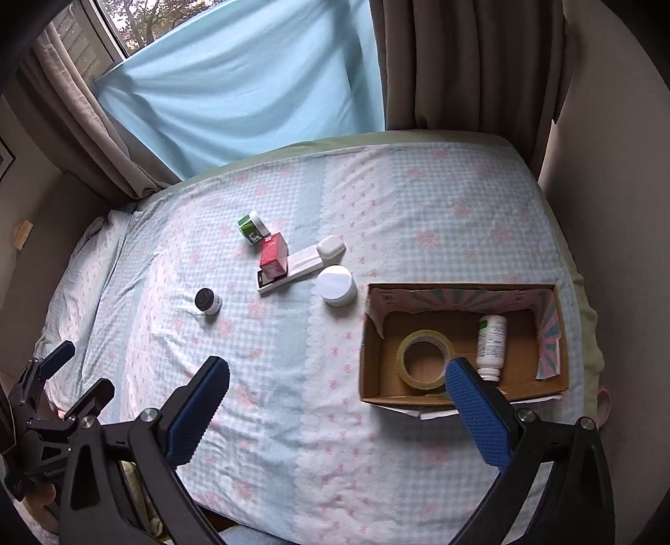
[request] The white pill bottle won't move. To reach it, does the red box at (275, 250) go up or down in the image?
[reply] down
[request] Looking at the gripper camera image, is the white lid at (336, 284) narrower than 4 centimetres?
[reply] No.
[request] The white lid stays where it is. Does the white pill bottle need to be moved left or right to reach it?
[reply] left
[request] For a robot that picked up the red box at (275, 250), which way would it carry it to reach the white pill bottle, left or right in the frame?
[reply] right
